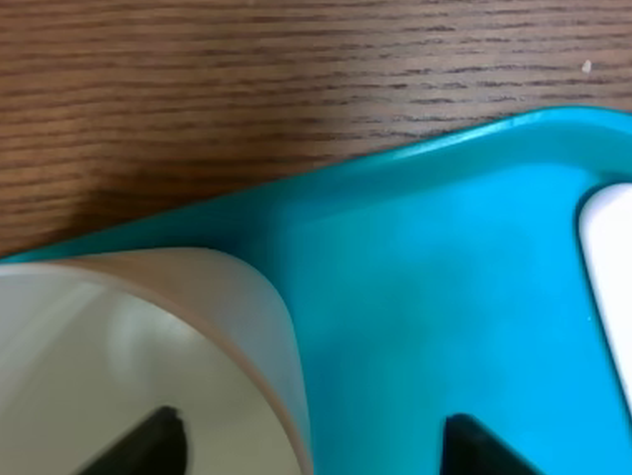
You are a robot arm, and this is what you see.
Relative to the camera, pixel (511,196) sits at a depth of fifteen centimetres.
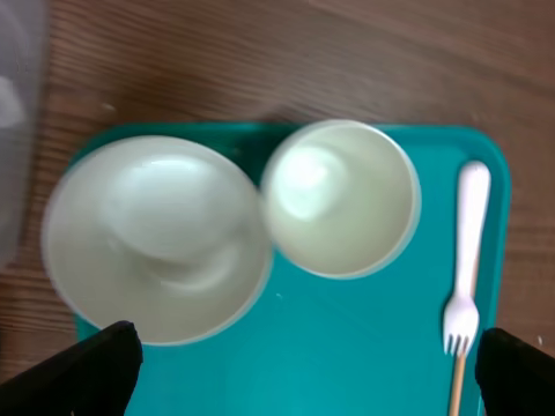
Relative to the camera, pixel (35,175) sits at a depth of twenty-four centimetres.
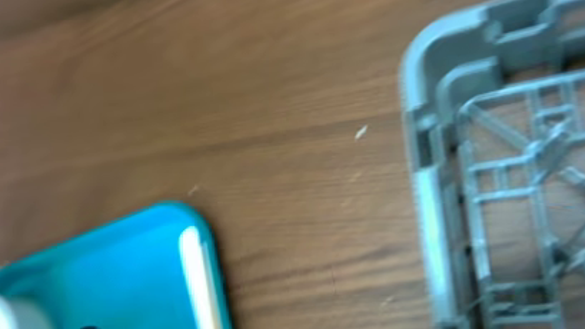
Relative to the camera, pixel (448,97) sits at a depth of twenty-five centimetres.
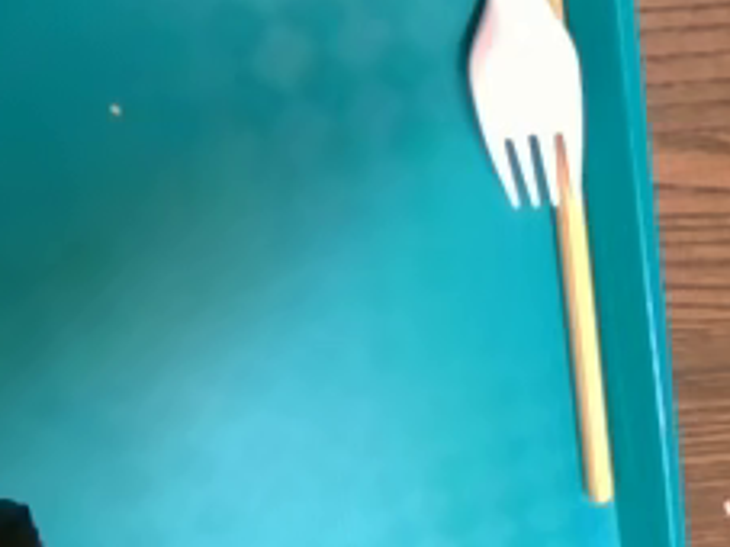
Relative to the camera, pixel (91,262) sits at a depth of twenty-five centimetres.
